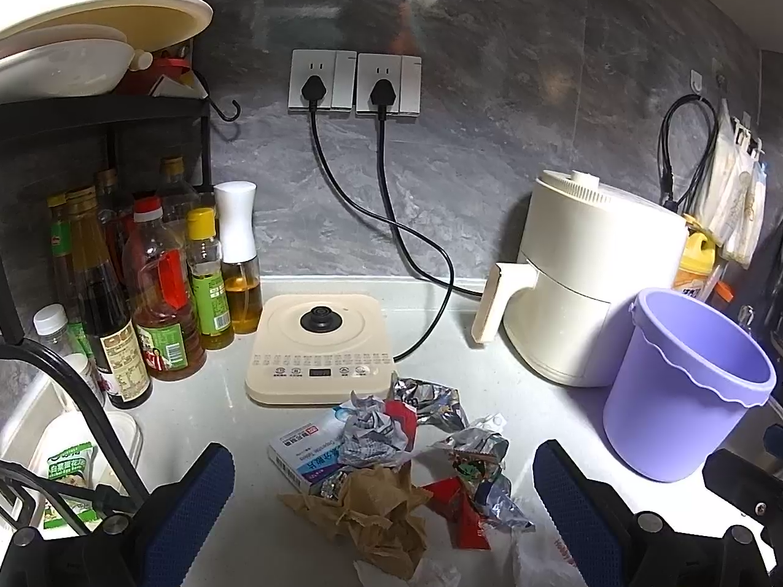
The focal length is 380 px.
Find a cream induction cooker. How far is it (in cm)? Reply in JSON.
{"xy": [319, 347], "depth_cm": 46.2}
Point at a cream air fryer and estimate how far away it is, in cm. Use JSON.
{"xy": [595, 244], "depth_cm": 36.5}
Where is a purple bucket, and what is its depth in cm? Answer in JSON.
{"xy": [690, 374], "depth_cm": 25.0}
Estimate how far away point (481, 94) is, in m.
0.447
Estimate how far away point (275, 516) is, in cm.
29.2
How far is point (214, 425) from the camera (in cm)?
37.3
